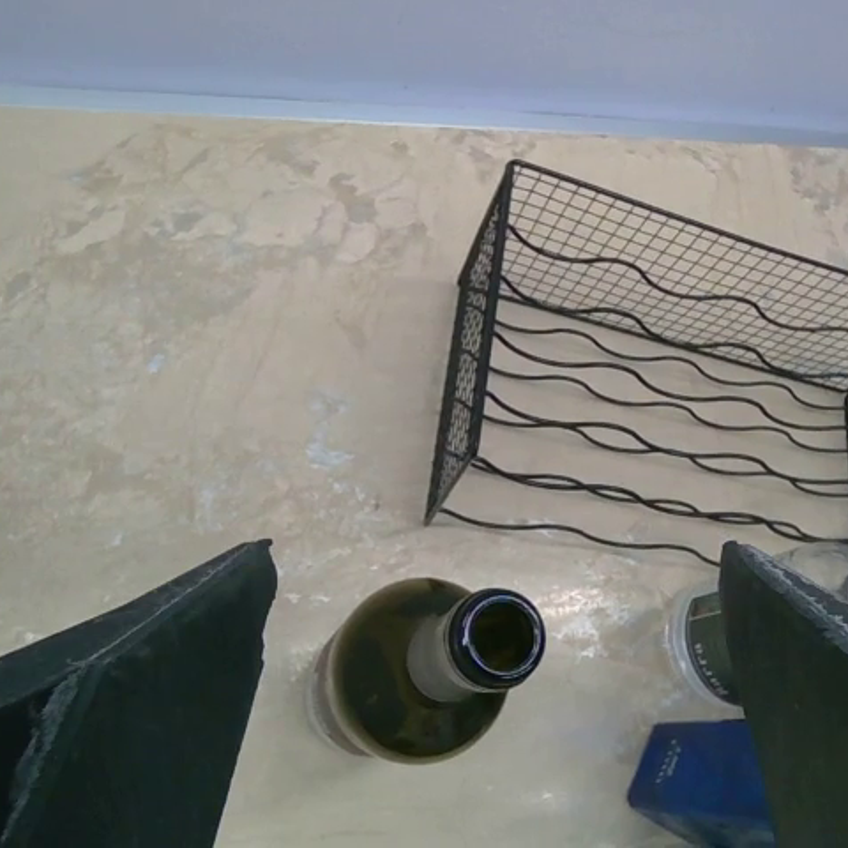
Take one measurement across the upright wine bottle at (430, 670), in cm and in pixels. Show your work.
True size ~ 6.9 cm
Edge pixels: (416, 761), (445, 581)
Apparent size = sqrt((445 - 416)**2 + (761 - 581)**2) = 182 px
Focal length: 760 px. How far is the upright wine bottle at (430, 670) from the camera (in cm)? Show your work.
Distance = focal length * true size / apparent size = 760 * 6.9 / 182 = 28.8 cm
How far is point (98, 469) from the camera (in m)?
0.46
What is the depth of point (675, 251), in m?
0.69
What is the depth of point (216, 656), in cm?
11.8
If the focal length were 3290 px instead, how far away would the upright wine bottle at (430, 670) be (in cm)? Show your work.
Distance = focal length * true size / apparent size = 3290 * 6.9 / 182 = 124.7 cm
